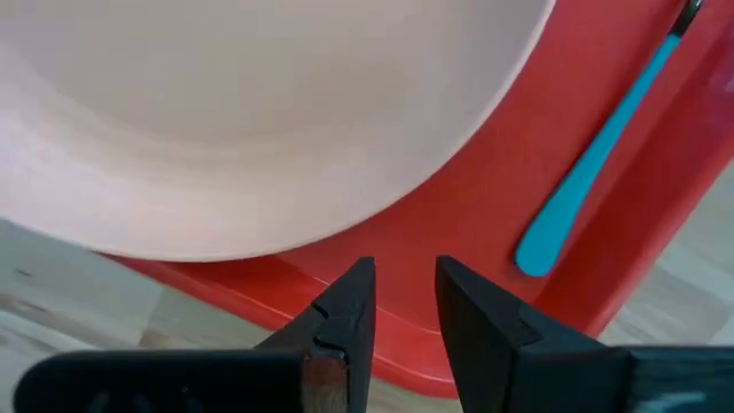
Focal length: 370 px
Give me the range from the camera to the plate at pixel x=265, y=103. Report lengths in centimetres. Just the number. 15.5
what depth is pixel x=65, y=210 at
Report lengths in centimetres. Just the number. 13.4
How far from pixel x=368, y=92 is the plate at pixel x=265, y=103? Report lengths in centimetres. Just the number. 4.3
